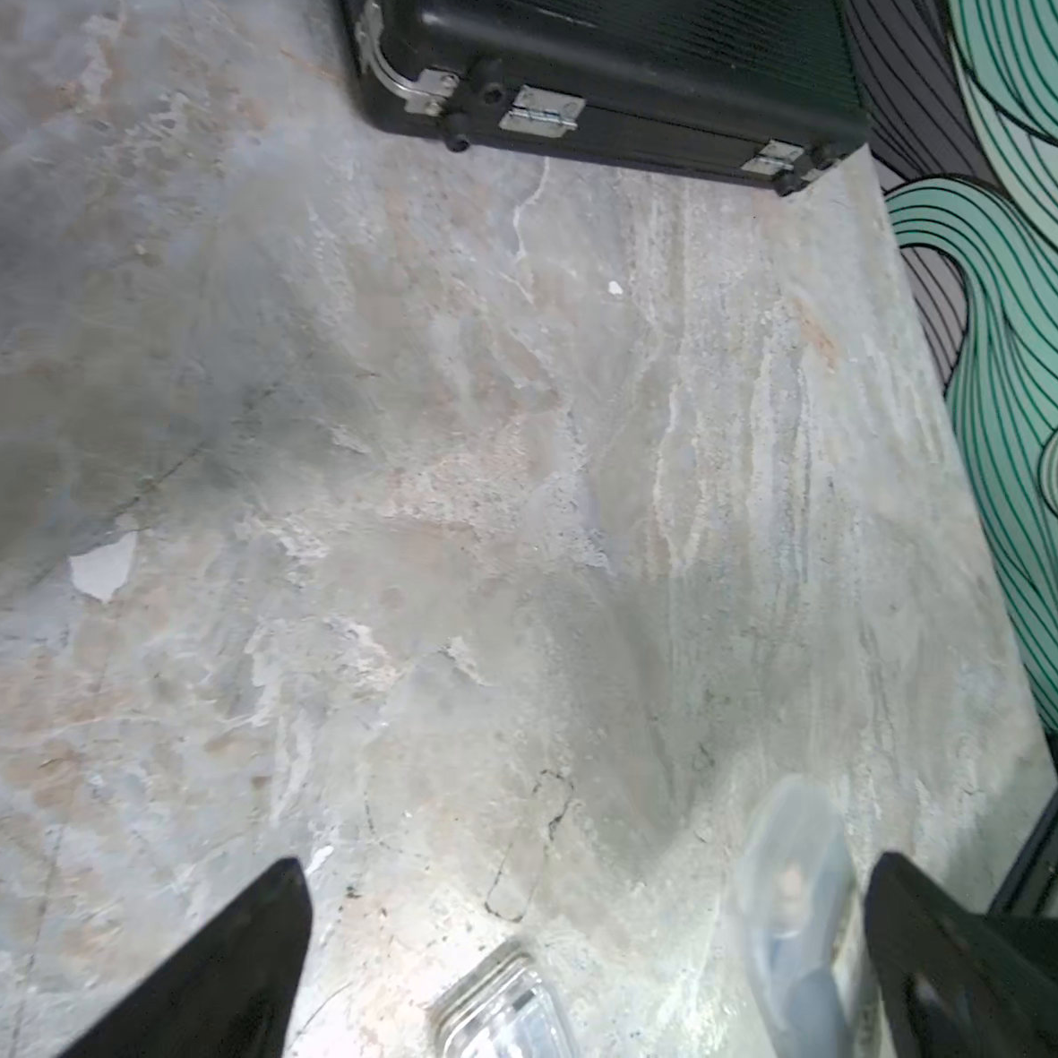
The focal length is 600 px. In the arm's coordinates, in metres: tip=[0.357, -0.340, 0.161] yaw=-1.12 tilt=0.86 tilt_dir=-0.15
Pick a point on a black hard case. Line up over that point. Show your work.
Black hard case: at (704, 70)
Where the gripper would land: (363, 758)
Error right in the image: about 0.119 m
Error up in the image: about 0.287 m
Image right, in the arm's axes = (cos(yaw), sin(yaw)) = (cos(-1.12), sin(-1.12)) = (0.436, -0.900)
Image up, in the arm's axes = (-sin(yaw), cos(yaw)) = (0.900, 0.436)
Move = error right * image right + error up * image up = 0.119 * (0.436, -0.900) + 0.287 * (0.900, 0.436) = (0.310, 0.018) m
New position = tip + move = (0.357, -0.340) + (0.310, 0.018) = (0.667, -0.322) m
Distance to move = sqrt(0.310^2 + 0.018^2) = 0.311 m
Lined up before moving (within 0.02 m)? 0.311 >= 0.02, so no
